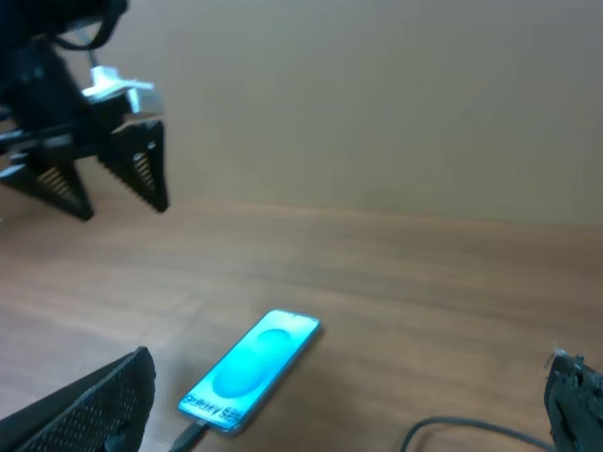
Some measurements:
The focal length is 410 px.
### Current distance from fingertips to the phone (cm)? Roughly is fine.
31 cm

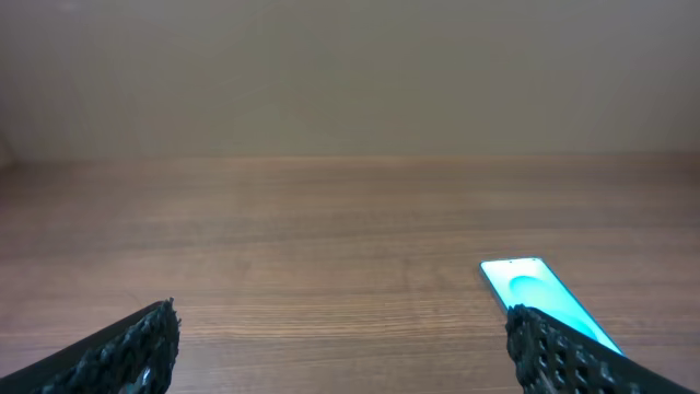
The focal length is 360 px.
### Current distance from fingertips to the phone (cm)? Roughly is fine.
31 cm

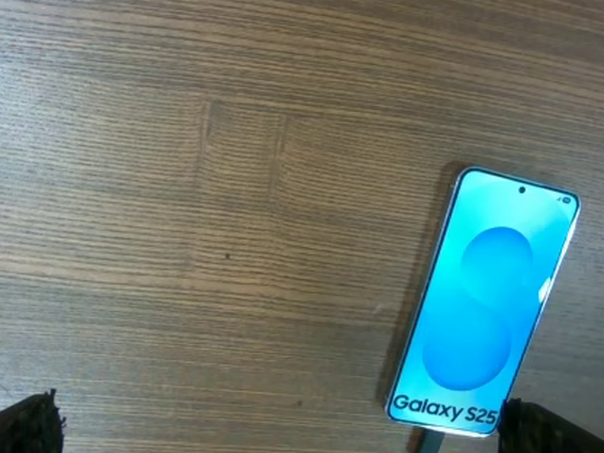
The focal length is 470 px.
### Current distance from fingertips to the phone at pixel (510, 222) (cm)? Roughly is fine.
20 cm

